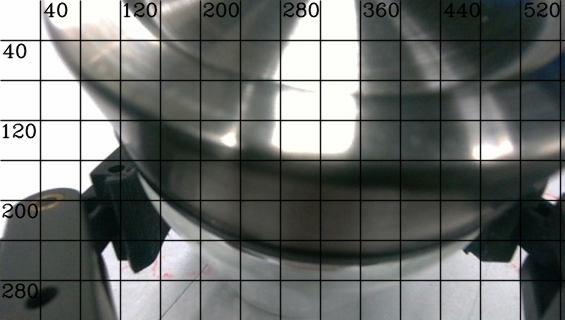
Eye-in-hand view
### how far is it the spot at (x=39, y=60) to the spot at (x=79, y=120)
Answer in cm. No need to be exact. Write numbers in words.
Seven centimetres.

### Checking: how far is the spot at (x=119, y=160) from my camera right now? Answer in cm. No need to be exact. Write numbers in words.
Eight centimetres.

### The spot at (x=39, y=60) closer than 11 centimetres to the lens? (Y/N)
N.

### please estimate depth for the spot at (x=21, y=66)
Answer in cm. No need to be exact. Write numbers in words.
Eighteen centimetres.

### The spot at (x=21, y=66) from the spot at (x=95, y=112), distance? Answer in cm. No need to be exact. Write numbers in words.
Seven centimetres.

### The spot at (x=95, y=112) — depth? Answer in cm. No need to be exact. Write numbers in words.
Sixteen centimetres.

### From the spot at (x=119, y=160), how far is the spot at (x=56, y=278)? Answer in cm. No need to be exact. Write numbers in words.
Four centimetres.

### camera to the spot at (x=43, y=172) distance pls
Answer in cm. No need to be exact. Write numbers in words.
Fourteen centimetres.

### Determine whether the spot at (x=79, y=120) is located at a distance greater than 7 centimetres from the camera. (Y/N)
Y.

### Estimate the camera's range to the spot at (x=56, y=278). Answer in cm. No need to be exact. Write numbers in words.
Five centimetres.

